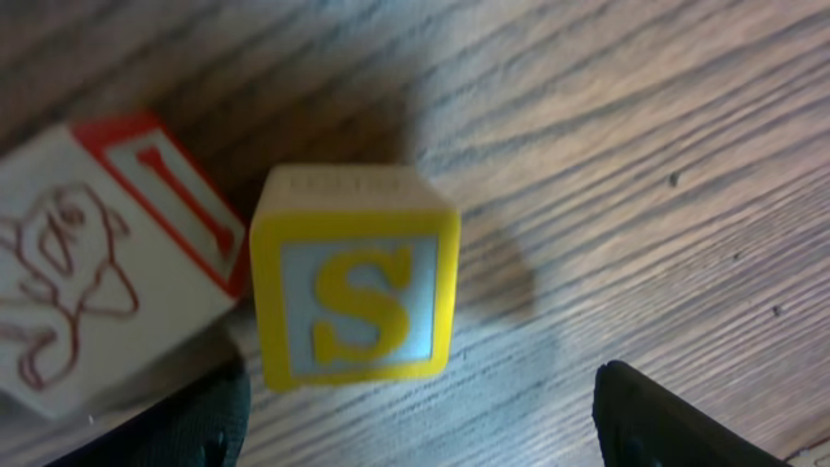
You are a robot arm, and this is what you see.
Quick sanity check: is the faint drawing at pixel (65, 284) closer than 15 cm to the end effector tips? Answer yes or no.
Yes
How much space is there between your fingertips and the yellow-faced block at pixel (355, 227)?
49 mm
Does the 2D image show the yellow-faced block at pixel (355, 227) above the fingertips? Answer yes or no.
Yes
